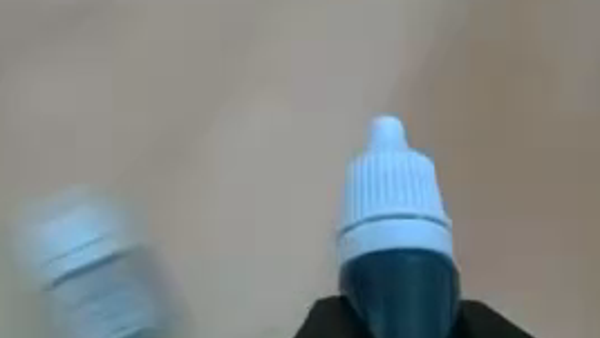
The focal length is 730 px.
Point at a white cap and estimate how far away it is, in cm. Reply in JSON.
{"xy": [395, 213], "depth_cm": 10.4}
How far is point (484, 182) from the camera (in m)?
0.231
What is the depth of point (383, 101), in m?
0.236
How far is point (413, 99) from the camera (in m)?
0.239
